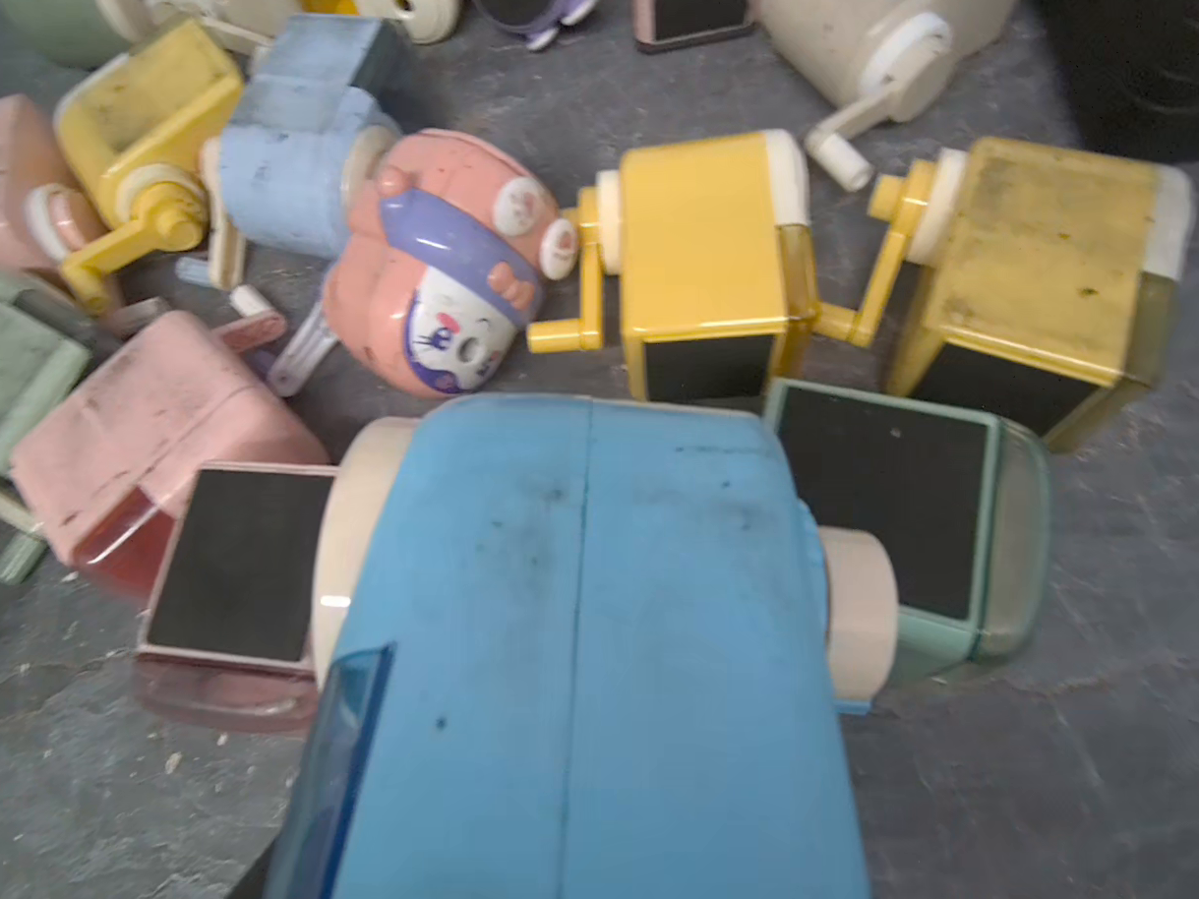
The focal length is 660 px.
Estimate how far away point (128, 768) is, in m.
0.24
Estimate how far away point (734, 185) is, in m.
0.22
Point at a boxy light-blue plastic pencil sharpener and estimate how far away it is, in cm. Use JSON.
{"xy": [566, 884], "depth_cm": 6.0}
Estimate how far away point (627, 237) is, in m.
0.23
